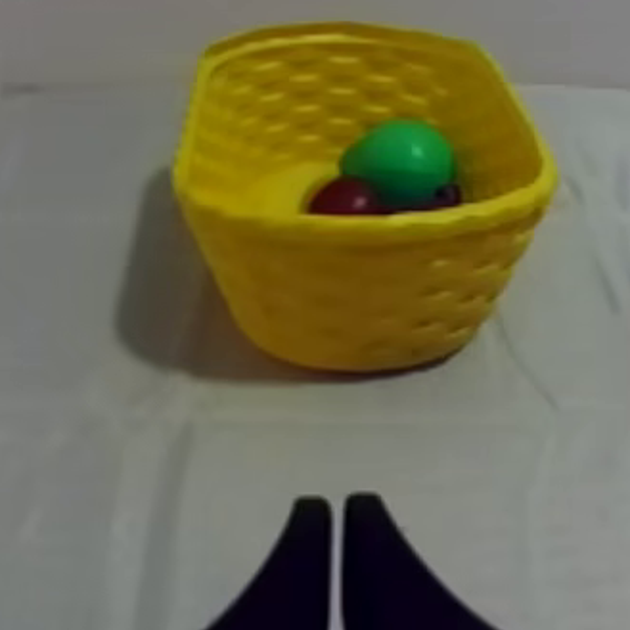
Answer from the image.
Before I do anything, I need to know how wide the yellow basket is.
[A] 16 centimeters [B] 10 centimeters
[A] 16 centimeters
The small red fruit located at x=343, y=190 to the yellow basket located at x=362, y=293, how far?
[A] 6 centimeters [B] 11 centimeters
[B] 11 centimeters
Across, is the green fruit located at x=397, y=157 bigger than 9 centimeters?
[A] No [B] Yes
[A] No
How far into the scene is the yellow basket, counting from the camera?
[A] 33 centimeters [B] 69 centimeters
[A] 33 centimeters
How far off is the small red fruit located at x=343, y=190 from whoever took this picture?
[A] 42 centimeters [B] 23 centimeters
[A] 42 centimeters
